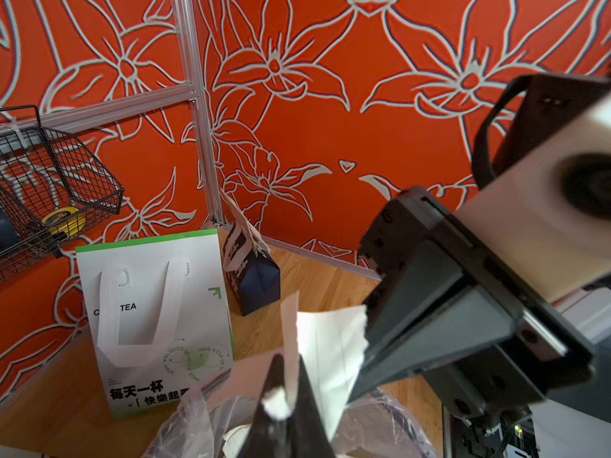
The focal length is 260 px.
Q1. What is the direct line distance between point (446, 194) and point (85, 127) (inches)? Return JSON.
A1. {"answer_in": 29.7}

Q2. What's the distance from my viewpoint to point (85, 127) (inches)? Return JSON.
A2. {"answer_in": 17.1}

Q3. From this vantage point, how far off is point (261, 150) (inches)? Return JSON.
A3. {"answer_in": 28.6}

